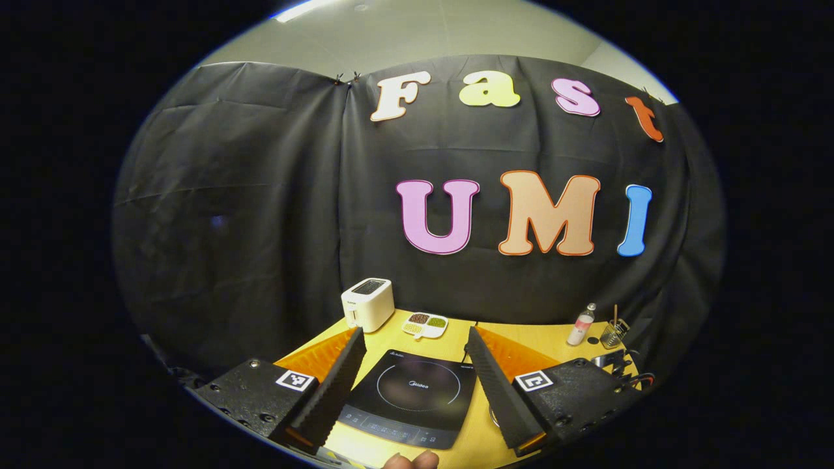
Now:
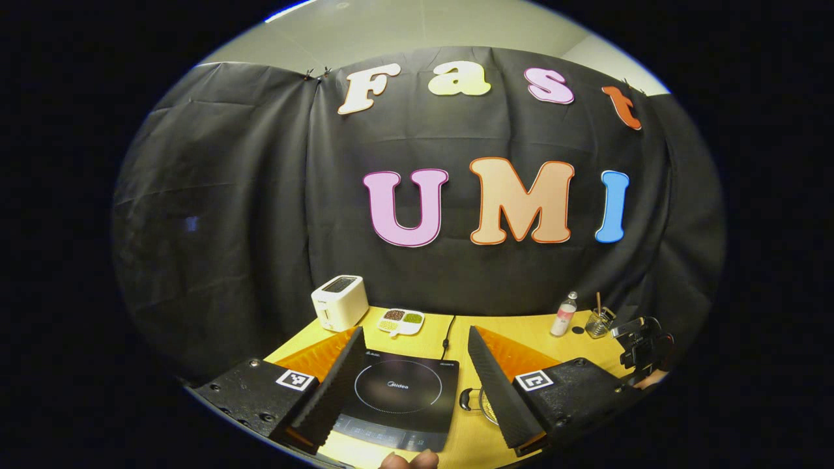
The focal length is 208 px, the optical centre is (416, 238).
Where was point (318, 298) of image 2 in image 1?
[348, 298]
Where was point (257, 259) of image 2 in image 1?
[288, 259]
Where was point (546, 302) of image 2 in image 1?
[567, 312]
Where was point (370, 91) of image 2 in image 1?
[402, 99]
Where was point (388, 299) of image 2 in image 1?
[414, 303]
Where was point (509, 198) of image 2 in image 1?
[537, 211]
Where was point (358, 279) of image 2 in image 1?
[387, 282]
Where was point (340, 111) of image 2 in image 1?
[372, 117]
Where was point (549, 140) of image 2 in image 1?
[576, 153]
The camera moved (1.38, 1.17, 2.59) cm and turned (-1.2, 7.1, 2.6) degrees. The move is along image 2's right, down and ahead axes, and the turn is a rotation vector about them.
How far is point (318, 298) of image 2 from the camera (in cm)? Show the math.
In image 1: (348, 298)
Lens distortion: too large to triangulate
Depth by eye ~ 49.5 cm
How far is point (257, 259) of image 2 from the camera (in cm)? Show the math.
In image 1: (288, 259)
Lens distortion: too large to triangulate
Depth by eye ~ 56.3 cm
